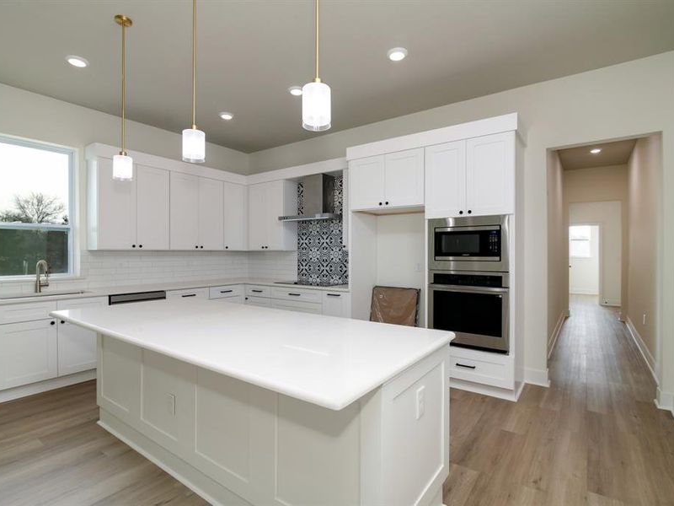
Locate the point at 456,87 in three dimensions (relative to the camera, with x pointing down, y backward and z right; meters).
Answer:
(-1.63, -3.46, 1.17)

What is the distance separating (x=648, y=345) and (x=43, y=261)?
6.77 meters

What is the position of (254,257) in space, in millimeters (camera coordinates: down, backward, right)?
(75, -5757, -1330)

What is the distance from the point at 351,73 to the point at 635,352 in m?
4.90

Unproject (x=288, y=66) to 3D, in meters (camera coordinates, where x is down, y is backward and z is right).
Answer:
(-1.62, -3.08, -0.42)

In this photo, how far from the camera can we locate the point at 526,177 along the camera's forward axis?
3.46m

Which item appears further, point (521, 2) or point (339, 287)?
point (339, 287)

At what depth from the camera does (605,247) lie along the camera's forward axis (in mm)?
8203

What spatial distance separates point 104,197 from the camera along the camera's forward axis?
152 inches

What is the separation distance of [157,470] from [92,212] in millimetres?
2962

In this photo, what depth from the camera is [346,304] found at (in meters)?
4.00

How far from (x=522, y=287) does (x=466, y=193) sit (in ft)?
3.63

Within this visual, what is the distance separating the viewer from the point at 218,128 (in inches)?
184

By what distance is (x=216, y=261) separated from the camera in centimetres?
540

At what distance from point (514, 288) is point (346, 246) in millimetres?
2031

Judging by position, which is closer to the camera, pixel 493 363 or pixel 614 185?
pixel 493 363

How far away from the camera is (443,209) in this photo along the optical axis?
3.34 meters

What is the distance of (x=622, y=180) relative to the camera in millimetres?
6679

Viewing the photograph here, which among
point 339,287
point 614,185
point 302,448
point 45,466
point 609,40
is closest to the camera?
point 302,448

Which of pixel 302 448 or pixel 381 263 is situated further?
pixel 381 263

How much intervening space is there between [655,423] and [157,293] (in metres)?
4.71

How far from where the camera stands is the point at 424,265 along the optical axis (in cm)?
387

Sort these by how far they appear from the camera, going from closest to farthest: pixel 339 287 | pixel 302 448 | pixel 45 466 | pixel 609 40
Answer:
pixel 302 448, pixel 45 466, pixel 609 40, pixel 339 287
